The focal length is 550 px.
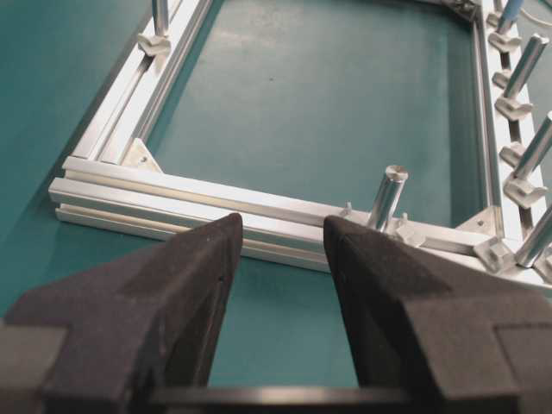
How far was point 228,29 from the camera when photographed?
0.50 meters

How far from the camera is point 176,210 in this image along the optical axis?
0.34 meters

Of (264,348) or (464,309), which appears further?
(264,348)

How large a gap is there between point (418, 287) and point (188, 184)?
0.901 feet

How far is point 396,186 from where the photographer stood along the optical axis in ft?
0.96

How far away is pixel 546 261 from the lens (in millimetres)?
323

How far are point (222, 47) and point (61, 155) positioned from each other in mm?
175

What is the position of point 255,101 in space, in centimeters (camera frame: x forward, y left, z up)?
(44.0, 0.8, 8.2)

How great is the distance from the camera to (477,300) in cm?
7.6

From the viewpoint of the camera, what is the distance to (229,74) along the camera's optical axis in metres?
0.46

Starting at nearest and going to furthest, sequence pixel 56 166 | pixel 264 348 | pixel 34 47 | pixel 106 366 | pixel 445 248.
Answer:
pixel 106 366, pixel 264 348, pixel 445 248, pixel 56 166, pixel 34 47

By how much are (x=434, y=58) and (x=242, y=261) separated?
28.0 centimetres

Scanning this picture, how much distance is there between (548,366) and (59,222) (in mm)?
332

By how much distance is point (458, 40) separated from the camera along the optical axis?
1.689 ft

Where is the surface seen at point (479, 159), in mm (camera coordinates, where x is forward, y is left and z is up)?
(416, -162, 34)

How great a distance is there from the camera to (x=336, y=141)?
41.9 cm

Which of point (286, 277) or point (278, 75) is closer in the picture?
point (286, 277)

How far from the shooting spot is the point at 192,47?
0.48m

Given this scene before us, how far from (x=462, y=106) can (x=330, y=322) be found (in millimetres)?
237

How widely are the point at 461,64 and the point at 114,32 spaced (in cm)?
31.0

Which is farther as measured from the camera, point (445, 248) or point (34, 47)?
point (34, 47)

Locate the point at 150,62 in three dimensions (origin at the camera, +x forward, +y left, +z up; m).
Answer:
(0.427, 0.090, 0.110)

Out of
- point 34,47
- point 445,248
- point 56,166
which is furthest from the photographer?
point 34,47
